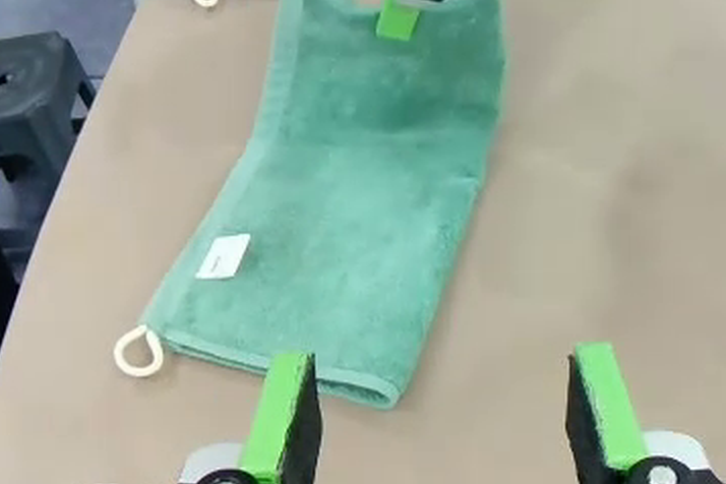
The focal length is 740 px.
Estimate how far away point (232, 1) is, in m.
0.672
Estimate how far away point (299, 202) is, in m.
0.512
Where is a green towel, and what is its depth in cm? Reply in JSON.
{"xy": [354, 177], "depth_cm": 52.9}
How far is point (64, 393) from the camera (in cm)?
40.4
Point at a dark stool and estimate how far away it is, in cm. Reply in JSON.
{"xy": [15, 84], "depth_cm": 127.1}
